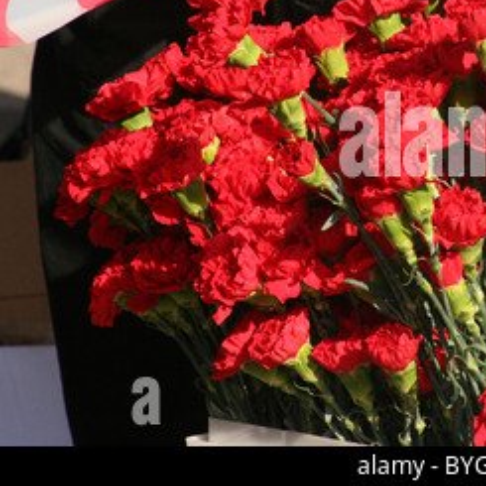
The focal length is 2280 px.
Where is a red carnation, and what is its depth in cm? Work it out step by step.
Position in the image: (137, 88)
Endpoints: (92, 116), (183, 56)
Size in pixels = sqrt((183 - 92)**2 + (116 - 56)**2) = 109 px
True size ~ 6.8 cm
Depth = focal length * true size / size in pixels = 2280 * 6.8 / 109 = 142.2 cm
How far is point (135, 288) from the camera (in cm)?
139.4
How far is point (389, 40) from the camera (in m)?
1.389
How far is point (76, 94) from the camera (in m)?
1.747
